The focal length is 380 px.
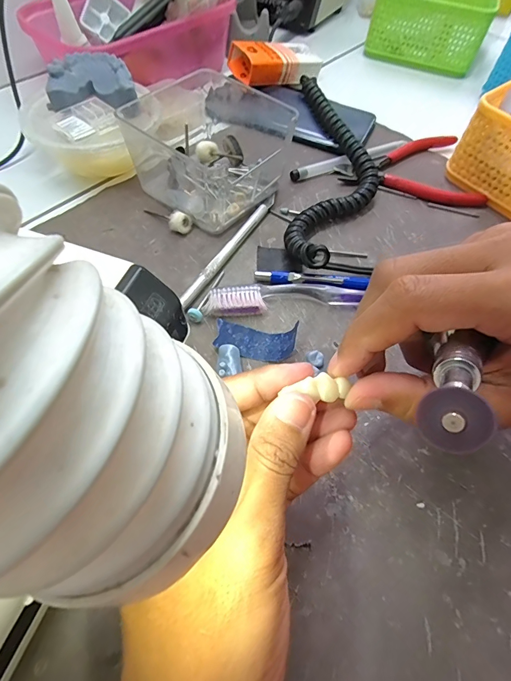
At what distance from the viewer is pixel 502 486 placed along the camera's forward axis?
0.675ft

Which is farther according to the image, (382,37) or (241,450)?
(382,37)

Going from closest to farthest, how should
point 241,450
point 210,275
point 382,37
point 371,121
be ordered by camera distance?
point 241,450, point 210,275, point 371,121, point 382,37

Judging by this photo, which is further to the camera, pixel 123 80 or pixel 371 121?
pixel 371 121

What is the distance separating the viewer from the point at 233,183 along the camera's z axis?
308 millimetres

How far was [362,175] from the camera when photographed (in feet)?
1.046

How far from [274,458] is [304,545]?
7.5 cm

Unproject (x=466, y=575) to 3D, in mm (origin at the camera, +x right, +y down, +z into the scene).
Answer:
(102, 113, 183)

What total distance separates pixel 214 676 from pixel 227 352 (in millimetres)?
149

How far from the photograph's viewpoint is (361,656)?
165mm

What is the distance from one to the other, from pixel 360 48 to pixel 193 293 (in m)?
0.422

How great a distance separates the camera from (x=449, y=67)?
0.447m

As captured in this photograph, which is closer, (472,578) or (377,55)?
(472,578)

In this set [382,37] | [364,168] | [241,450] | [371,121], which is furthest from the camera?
[382,37]

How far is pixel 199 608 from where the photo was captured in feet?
0.368

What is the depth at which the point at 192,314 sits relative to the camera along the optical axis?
24.3cm

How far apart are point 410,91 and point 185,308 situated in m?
0.441

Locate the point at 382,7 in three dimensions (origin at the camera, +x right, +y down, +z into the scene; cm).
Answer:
(14.2, -37.3, 42.8)

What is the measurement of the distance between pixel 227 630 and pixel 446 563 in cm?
12.9

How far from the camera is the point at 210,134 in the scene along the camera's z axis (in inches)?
13.20

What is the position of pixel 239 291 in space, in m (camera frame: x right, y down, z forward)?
(-0.010, -0.032, 0.250)

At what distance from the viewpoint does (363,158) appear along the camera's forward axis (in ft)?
1.054

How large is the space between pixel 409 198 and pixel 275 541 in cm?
30.2
